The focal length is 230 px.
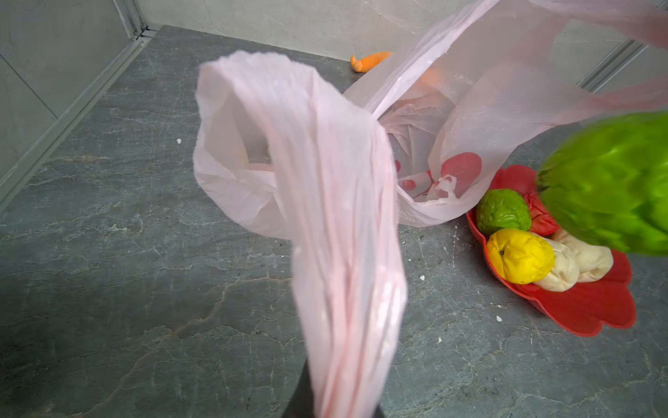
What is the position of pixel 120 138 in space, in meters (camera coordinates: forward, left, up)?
(0.362, 0.331, 0.086)

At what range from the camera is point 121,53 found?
52.8cm

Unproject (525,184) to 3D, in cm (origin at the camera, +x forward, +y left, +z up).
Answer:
(41.8, -34.2, 2.4)

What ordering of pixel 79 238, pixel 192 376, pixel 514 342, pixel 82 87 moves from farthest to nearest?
pixel 82 87, pixel 514 342, pixel 79 238, pixel 192 376

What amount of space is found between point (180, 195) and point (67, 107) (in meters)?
0.33

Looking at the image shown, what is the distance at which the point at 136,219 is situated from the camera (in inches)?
11.91

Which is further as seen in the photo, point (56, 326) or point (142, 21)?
point (142, 21)

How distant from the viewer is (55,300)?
9.69 inches

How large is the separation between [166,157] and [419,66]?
1.235 feet

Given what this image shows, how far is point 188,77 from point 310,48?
29.6 centimetres

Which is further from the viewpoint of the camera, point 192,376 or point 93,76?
point 93,76

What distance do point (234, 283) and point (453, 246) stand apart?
0.32 meters

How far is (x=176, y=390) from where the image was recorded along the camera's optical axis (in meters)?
0.23

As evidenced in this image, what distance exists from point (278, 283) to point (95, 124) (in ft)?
1.23

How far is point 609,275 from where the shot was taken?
0.34m

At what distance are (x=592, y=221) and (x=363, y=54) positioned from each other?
24.18 inches

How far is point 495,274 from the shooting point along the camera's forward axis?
299mm

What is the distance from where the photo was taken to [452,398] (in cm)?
26.3

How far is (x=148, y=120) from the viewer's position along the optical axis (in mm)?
389

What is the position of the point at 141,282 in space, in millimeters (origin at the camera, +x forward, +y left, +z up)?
(268, 220, -90)

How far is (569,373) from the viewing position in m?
0.30

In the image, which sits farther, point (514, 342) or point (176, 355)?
point (514, 342)

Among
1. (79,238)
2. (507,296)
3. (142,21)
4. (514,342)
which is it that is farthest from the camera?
(142,21)
